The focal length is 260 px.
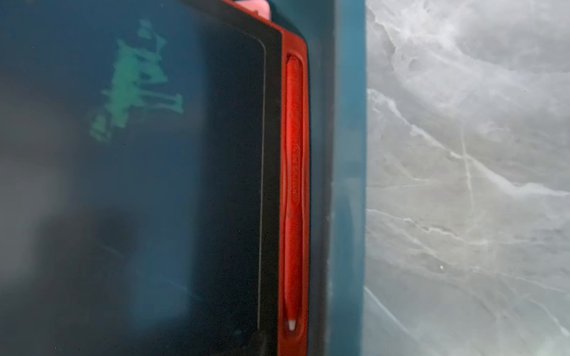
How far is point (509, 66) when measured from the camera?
126 mm

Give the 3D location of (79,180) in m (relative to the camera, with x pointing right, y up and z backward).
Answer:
(-0.060, -0.001, -0.081)

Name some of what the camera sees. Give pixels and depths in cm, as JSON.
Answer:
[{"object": "red-framed writing tablet", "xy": [91, 167], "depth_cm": 8.3}]

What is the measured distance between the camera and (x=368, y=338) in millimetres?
115

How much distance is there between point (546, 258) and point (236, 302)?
132mm

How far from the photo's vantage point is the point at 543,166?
114 millimetres

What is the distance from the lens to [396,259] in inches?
4.69

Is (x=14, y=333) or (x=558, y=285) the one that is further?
(x=558, y=285)

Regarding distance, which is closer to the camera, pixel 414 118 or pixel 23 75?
pixel 23 75

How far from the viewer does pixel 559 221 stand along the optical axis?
0.356ft

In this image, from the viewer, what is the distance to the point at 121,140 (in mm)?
88

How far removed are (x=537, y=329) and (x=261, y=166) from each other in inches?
5.23

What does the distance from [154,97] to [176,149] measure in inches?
0.72

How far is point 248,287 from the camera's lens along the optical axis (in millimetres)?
100

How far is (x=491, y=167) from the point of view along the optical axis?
0.118 meters

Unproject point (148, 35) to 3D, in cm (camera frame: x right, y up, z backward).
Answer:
(-4.8, 4.6, -9.9)

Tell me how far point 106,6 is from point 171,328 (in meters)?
0.100

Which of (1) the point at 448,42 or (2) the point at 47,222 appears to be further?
(1) the point at 448,42
